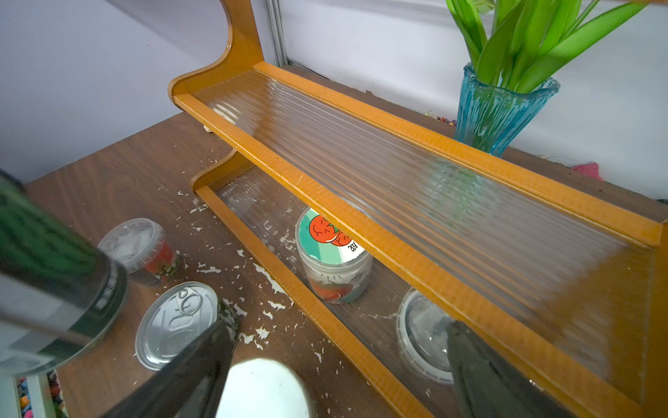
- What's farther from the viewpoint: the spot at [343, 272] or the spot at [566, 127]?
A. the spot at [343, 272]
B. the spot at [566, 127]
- B.
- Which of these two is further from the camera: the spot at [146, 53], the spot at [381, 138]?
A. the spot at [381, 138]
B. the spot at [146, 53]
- B.
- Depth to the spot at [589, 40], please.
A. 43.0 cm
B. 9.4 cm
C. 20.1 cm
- C.
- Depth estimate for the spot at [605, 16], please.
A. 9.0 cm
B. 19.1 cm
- B.
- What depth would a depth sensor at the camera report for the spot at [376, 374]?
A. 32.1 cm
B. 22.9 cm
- B.
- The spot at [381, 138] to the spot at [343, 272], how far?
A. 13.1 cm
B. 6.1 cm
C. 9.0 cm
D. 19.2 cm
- A.
